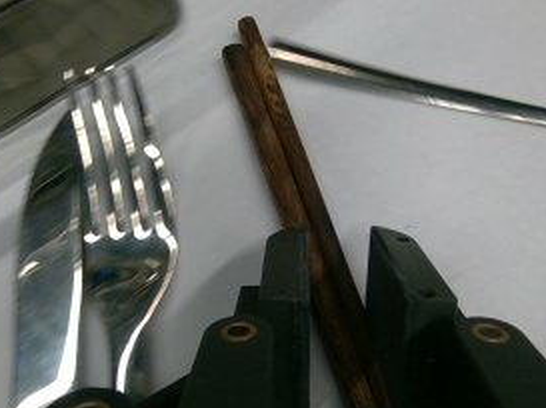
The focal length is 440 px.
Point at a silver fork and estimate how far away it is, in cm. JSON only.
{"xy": [131, 247], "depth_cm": 11.2}
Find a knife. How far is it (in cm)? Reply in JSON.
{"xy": [49, 281], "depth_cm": 10.6}
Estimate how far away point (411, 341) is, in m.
0.073
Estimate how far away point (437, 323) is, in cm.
7.2
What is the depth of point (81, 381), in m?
0.099
